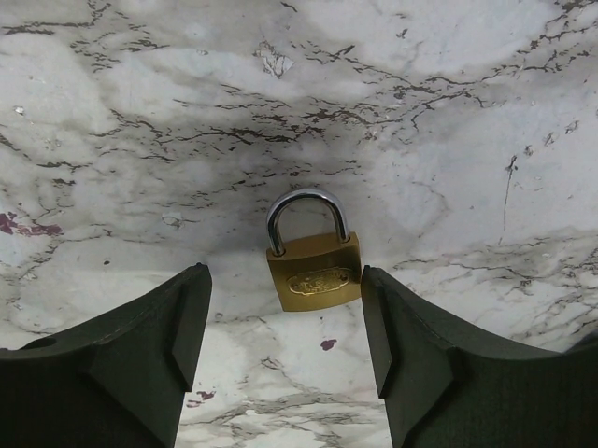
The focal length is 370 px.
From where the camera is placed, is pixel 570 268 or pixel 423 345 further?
pixel 570 268

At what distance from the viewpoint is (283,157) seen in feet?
0.428

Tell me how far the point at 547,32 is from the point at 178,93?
0.118 meters

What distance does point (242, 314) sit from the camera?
0.175m

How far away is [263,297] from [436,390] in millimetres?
109

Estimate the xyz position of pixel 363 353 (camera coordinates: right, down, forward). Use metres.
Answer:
(0.034, 0.069, 0.202)

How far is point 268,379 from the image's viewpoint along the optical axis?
0.681 feet

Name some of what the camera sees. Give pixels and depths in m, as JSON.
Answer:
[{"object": "brass padlock", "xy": [313, 274], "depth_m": 0.150}, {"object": "marble table", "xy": [141, 140], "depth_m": 0.122}]

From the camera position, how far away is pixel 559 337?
21.4cm

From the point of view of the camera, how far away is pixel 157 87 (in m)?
0.113

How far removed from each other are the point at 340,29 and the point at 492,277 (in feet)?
0.446

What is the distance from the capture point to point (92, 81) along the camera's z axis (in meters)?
0.110

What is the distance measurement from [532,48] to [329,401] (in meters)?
0.208

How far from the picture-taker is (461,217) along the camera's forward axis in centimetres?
15.4

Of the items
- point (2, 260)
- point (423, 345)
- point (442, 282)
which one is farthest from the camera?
point (442, 282)

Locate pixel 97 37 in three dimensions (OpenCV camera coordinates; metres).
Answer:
(-0.059, -0.055, 0.104)

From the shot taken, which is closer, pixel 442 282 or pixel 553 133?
pixel 553 133

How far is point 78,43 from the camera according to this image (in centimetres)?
10.4
